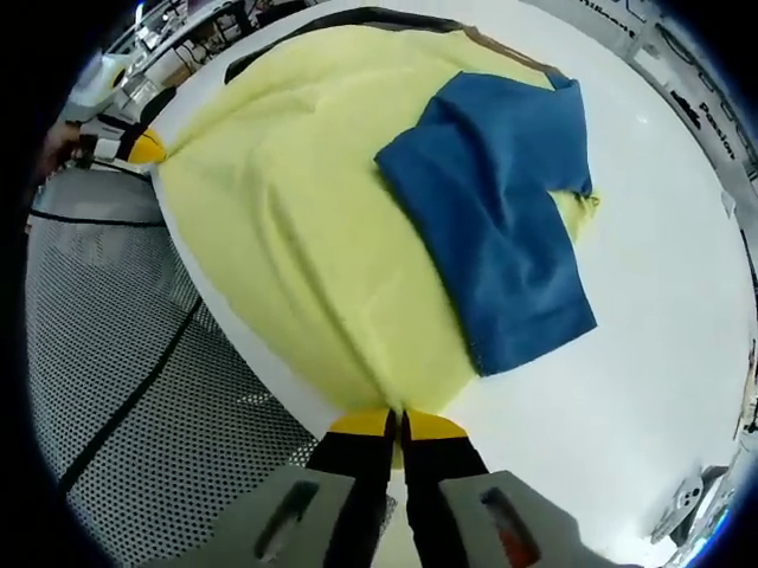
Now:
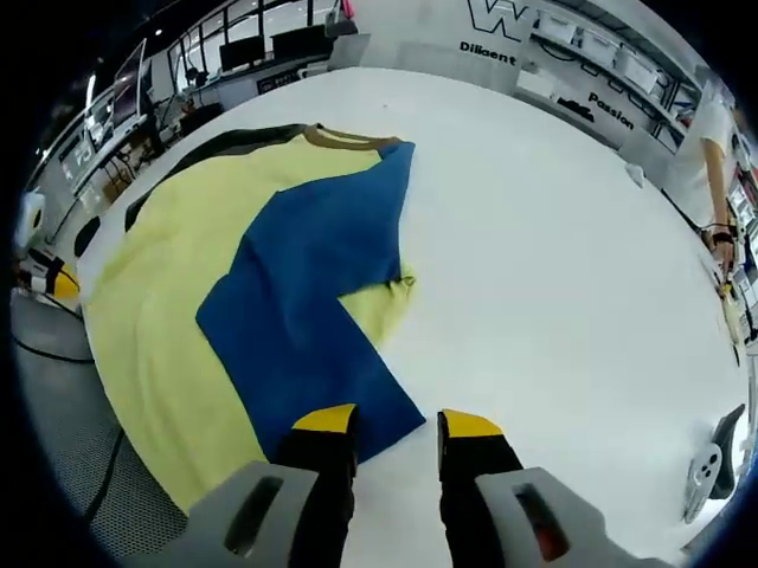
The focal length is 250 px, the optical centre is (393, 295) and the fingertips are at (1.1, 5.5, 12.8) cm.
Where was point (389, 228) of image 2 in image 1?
[580, 149]
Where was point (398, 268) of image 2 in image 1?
[590, 186]
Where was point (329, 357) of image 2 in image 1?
[538, 241]
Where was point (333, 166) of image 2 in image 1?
[508, 70]
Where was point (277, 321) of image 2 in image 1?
[489, 188]
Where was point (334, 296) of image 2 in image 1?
[544, 186]
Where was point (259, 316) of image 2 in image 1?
[468, 177]
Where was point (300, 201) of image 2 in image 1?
[494, 88]
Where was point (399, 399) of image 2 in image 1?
[582, 300]
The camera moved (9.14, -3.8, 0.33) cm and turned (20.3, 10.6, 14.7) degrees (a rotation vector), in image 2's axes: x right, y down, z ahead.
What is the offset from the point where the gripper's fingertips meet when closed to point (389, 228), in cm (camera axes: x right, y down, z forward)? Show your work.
Same point in image 1: (580, 149)
Lens distortion: too large to triangulate
Depth by eye ≈ 18.4 cm
Right of the camera = (x − centre x) × depth / focal length = (389 − 393) × 18.4 / 250 = -0.3 cm
Down from the camera = (y − centre y) × depth / focal length = (228 − 295) × 18.4 / 250 = -4.9 cm
Offset = (right, down, depth) − fingertips = (-0.3, -4.9, 18.4) − (1.1, 5.5, 12.8) = (-1.4, -10.4, 5.6) cm
Between the fingers? no
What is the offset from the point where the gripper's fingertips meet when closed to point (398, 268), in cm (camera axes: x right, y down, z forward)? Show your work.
Same point in image 1: (590, 186)
Lens distortion: too large to triangulate
Depth by eye ≈ 17.2 cm
Right of the camera = (x − centre x) × depth / focal length = (398 − 393) × 17.2 / 250 = 0.3 cm
Down from the camera = (y − centre y) × depth / focal length = (268 − 295) × 17.2 / 250 = -1.9 cm
Offset = (right, down, depth) − fingertips = (0.3, -1.9, 17.2) − (1.1, 5.5, 12.8) = (-0.8, -7.4, 4.4) cm
Between the fingers? no
